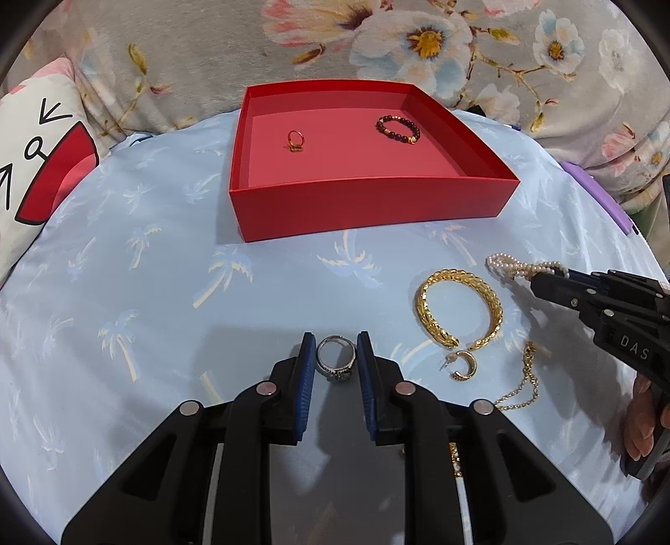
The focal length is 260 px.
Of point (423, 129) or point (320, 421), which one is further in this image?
point (423, 129)

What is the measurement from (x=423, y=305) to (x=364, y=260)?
0.050 metres

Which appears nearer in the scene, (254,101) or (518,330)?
(518,330)

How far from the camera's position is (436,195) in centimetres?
17.6

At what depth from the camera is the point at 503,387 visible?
11.4 cm

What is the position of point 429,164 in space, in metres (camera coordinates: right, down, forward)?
(0.105, -0.119, 0.254)

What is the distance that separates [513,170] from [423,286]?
27.6 centimetres

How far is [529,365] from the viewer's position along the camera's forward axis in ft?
0.400

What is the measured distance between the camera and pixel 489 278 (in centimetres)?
16.6

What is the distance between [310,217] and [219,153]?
18.3cm

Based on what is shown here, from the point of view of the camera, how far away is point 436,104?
10.39 inches

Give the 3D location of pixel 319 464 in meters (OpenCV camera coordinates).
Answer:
(-0.007, 0.085, 0.092)

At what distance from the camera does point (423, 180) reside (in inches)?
6.32

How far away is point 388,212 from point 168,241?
175mm

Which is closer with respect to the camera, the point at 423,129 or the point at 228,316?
the point at 228,316

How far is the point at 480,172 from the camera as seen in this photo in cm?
22.8

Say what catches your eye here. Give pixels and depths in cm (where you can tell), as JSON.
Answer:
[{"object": "dark beaded bracelet", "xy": [398, 129]}, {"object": "gold ring", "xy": [295, 139]}, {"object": "blue palm-print cloth", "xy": [260, 294], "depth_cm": 15.0}, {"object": "gold chain", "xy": [523, 388]}, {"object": "silver ring", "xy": [335, 359]}, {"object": "gold braided bangle", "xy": [458, 308]}]

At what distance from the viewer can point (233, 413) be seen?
2.43 inches
